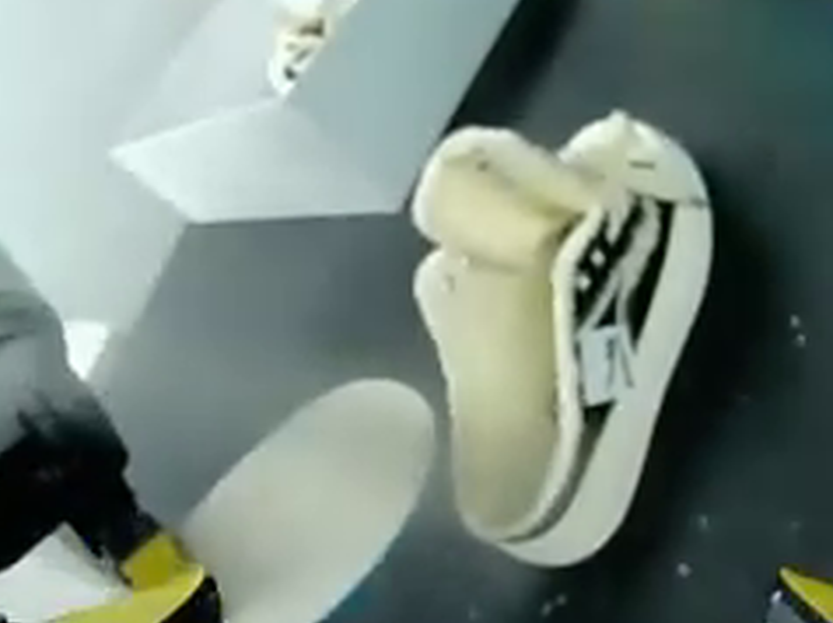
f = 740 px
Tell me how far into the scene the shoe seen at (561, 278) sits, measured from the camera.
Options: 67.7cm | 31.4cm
31.4cm
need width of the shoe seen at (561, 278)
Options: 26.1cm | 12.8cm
12.8cm
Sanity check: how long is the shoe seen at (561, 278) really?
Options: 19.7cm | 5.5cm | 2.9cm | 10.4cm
19.7cm
